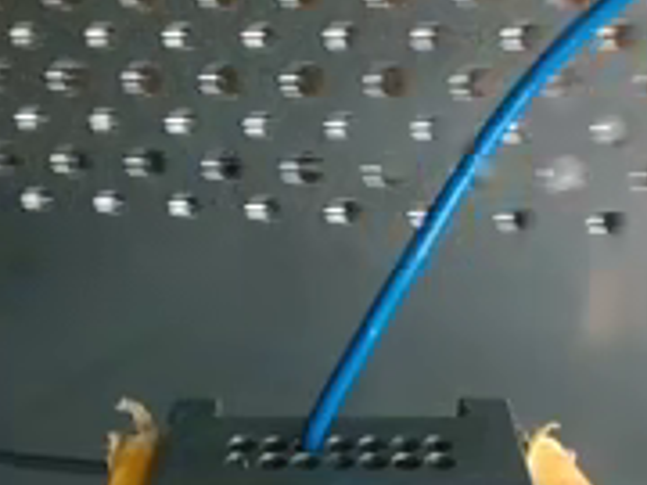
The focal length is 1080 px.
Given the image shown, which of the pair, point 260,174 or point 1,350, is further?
point 1,350

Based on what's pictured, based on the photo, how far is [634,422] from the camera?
24.4 cm

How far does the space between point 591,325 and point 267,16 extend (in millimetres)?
103

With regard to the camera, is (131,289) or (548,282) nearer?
(548,282)

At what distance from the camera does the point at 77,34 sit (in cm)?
26.7

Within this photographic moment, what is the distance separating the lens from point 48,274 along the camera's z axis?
0.276 m

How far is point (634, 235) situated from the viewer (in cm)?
24.0

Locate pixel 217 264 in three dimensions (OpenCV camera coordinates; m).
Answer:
(-0.026, 0.005, 0.265)

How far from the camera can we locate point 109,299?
273 millimetres

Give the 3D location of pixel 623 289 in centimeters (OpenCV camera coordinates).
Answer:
(6.7, 1.0, 24.2)

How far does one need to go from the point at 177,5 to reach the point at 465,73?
70mm

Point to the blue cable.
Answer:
[490,138]

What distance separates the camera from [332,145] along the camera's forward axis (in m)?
0.255

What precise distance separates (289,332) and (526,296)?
5.8 cm

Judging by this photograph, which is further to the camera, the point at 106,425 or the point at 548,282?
the point at 106,425

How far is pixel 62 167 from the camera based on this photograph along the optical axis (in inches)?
10.70

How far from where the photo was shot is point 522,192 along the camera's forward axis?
0.804ft

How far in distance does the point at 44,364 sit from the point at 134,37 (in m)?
0.086
